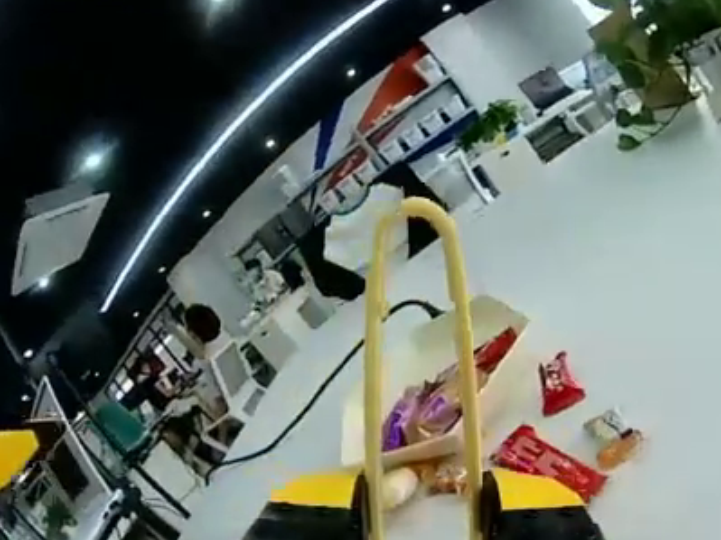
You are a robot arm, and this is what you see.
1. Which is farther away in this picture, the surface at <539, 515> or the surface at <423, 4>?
surface at <423, 4>
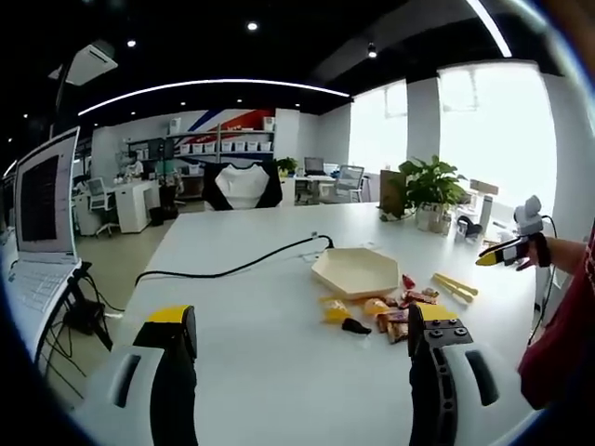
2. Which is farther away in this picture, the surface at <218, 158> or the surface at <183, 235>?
surface at <218, 158>
